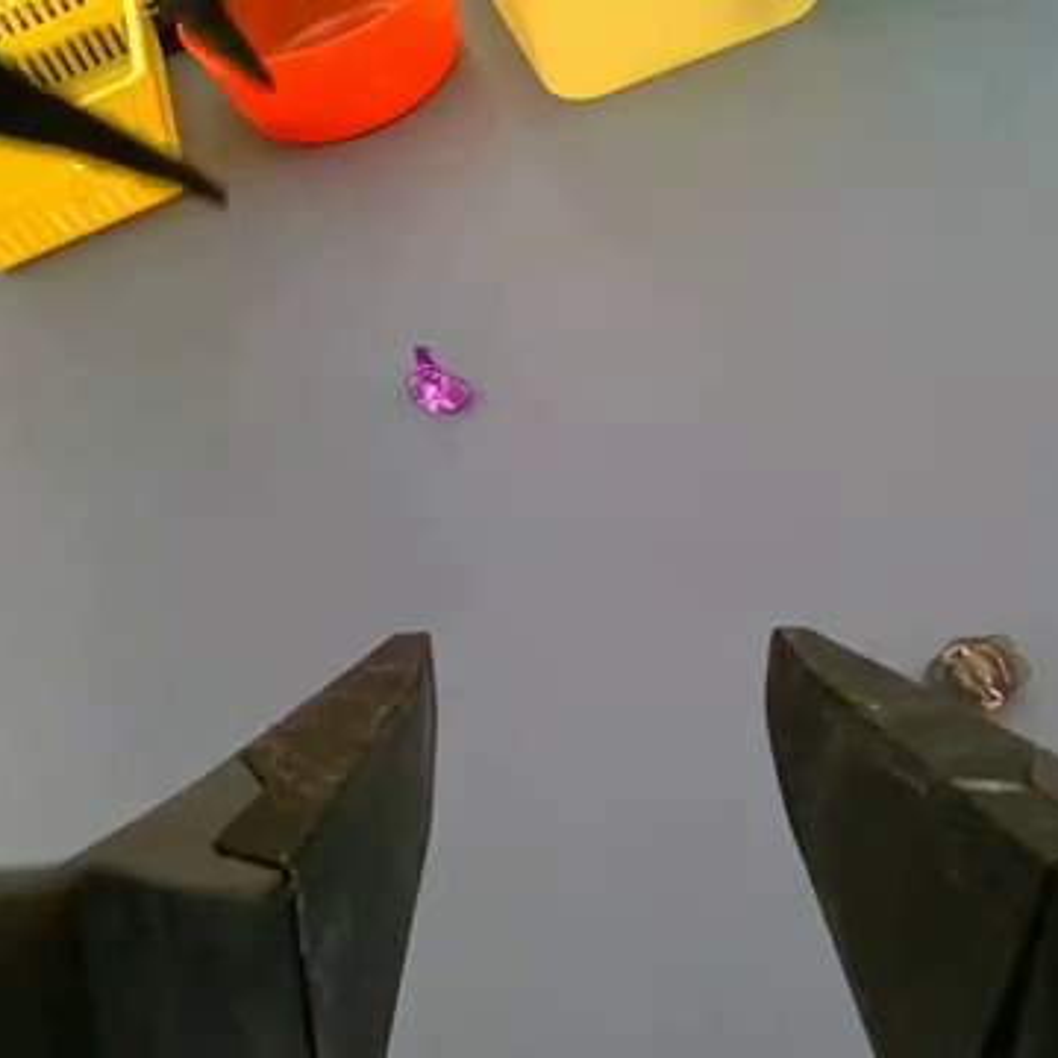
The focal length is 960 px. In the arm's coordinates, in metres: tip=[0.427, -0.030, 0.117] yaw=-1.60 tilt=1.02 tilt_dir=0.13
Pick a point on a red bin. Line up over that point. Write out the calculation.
Red bin: pixel (318, 60)
Where the gripper would land: (697, 943)
Gap right in the image ≈ -0.101 m
Gap up in the image ≈ 0.303 m
Image right, in the arm's axes = (cos(yaw), sin(yaw)) = (cos(-1.60), sin(-1.60)) = (-0.029, -1.000)
Image up, in the arm's axes = (-sin(yaw), cos(yaw)) = (1.000, -0.029)
Move = gap right × image right + gap up × image up = -0.101 × (-0.029, -1.000) + 0.303 × (1.000, -0.029) = (0.306, 0.092) m
New position = tip + move = (0.427, -0.030) + (0.306, 0.092) = (0.733, 0.062) m
Distance to move = √(0.306² + 0.092²) = 0.320 m
Lined up before the move (within 0.02 m)? 0.320 ≥ 0.02, so no
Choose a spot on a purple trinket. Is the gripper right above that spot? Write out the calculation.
Purple trinket: pixel (439, 383)
Where the gripper would land: (697, 943)
Gap right in the image ≈ -0.060 m
Gap up in the image ≈ 0.165 m
Image right, in the arm's axes = (cos(yaw), sin(yaw)) = (cos(-1.60), sin(-1.60)) = (-0.029, -1.000)
Image up, in the arm's axes = (-sin(yaw), cos(yaw)) = (1.000, -0.029)
Move = gap right × image right + gap up × image up = -0.060 × (-0.029, -1.000) + 0.165 × (1.000, -0.029) = (0.167, 0.055) m
New position = tip + move = (0.427, -0.030) + (0.167, 0.055) = (0.594, 0.025) m
Distance to move = √(0.167² + 0.055²) = 0.176 m
Lined up (within 0.02 m)? 0.176 ≥ 0.02, so no
